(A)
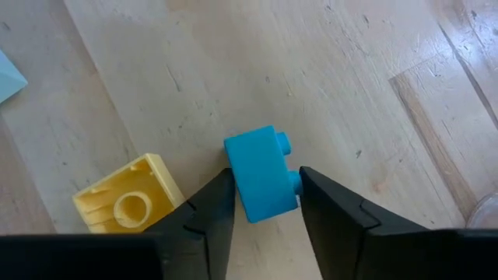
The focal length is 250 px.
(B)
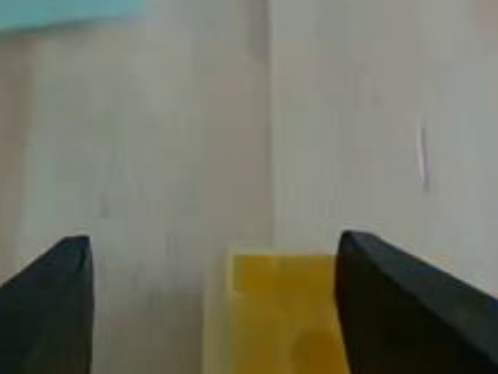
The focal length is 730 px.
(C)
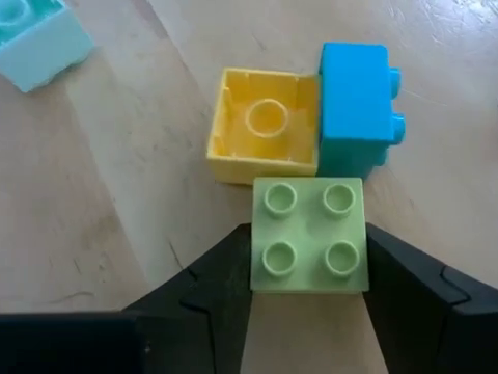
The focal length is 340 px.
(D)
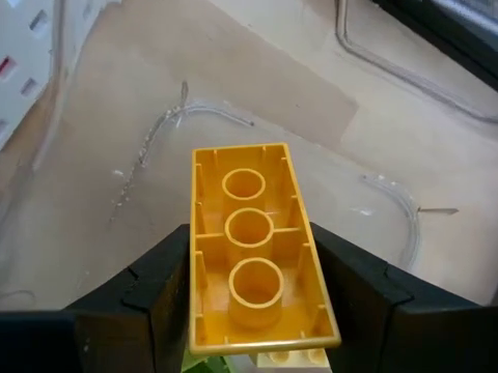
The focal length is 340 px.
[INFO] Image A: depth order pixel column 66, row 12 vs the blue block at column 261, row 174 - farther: pixel column 66, row 12
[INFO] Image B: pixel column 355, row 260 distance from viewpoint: 10 centimeters
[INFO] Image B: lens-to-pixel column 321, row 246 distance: 14 centimeters
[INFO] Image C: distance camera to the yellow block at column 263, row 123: 10 centimeters
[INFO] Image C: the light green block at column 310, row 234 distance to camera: 9 centimeters
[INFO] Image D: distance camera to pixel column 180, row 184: 16 centimeters
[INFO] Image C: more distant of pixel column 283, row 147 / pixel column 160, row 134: pixel column 160, row 134
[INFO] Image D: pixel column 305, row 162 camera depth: 17 centimeters
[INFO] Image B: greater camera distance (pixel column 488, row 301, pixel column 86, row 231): pixel column 86, row 231
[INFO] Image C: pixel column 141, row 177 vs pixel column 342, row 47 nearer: pixel column 342, row 47
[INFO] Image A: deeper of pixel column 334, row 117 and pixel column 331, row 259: pixel column 334, row 117
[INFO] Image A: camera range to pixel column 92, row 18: 12 centimeters
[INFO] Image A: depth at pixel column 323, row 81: 13 centimeters
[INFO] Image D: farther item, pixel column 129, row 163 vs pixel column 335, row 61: pixel column 335, row 61
